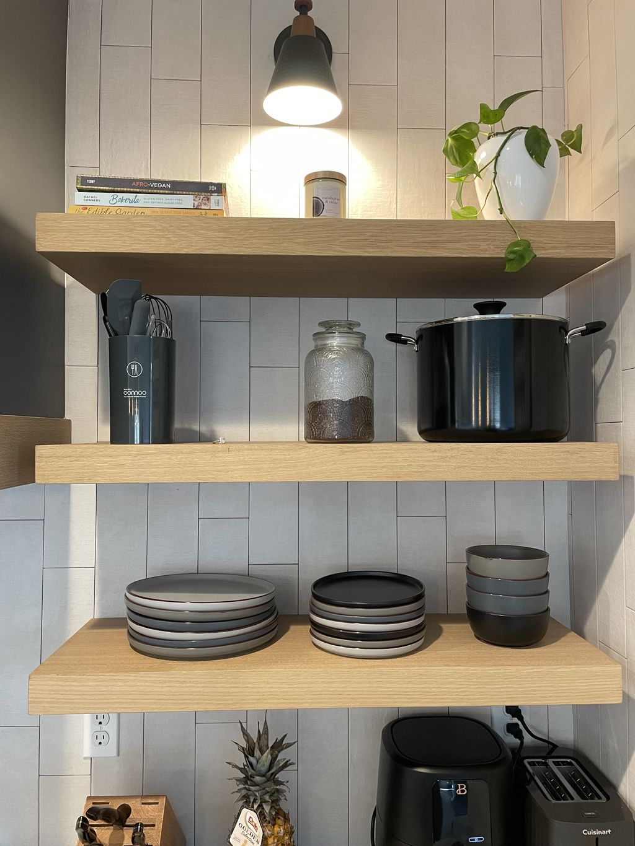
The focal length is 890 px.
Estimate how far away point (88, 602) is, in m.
1.764
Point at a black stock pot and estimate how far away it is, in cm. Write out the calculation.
Position in the image: (493, 375)
Edge pixels: (417, 385), (604, 327)
Apparent size = √((604 − 417)² + (385 − 327)²) = 196 px
True size ≈ 33.4 cm
Depth = focal length × true size / apparent size = 890 × 33.4 / 196 = 151.7 cm
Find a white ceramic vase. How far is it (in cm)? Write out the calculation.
Position in the image: (516, 178)
Edge pixels: (493, 138), (540, 219)
Apparent size = √((540 − 493)² + (219 − 138)²) = 94 px
True size ≈ 16.8 cm
Depth = focal length × true size / apparent size = 890 × 16.8 / 94 = 159.1 cm
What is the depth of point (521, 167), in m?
1.585
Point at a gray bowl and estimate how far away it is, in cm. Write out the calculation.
Position in the image: (507, 561)
Edge pixels: (466, 558), (548, 564)
Apparent size = √((548 − 466)² + (564 − 558)²) = 82 px
True size ≈ 14.4 cm
Depth = focal length × true size / apparent size = 890 × 14.4 / 82 = 156.3 cm
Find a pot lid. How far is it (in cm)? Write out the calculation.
Position in the image: (493, 315)
Edge pixels: (418, 326), (565, 318)
Apparent size = √((565 − 418)² + (326 − 318)²) = 147 px
True size ≈ 25.6 cm
Depth = focal length × true size / apparent size = 890 × 25.6 / 147 = 155.0 cm
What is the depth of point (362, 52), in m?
1.817
